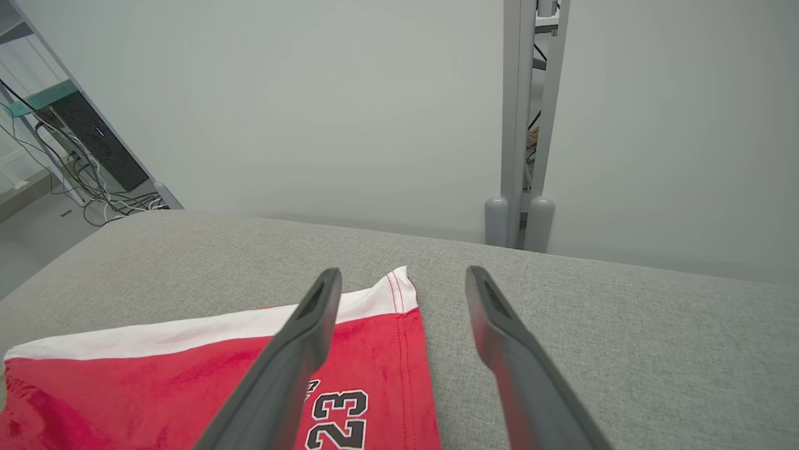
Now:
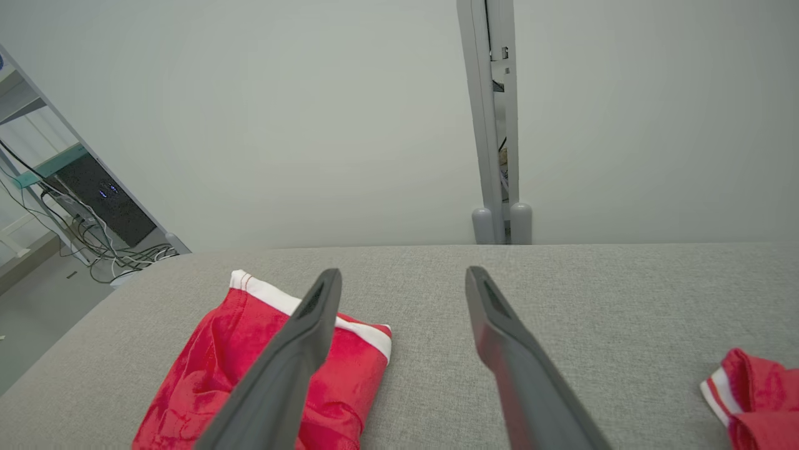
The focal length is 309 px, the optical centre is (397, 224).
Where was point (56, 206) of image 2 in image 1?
[52, 140]
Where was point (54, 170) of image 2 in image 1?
[49, 102]
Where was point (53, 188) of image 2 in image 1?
[45, 122]
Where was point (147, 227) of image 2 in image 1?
[140, 175]
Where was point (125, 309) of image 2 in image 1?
[80, 266]
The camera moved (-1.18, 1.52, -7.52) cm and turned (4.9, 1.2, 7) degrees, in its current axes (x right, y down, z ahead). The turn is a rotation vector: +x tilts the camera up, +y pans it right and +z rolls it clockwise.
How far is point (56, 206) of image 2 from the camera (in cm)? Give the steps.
In image 1: (52, 140)
Lens distortion: too large to triangulate
Depth by eye ≈ 123.3 cm
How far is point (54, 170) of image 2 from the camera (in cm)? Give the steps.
In image 1: (49, 102)
Lens distortion: too large to triangulate
Depth by eye ≈ 109.8 cm
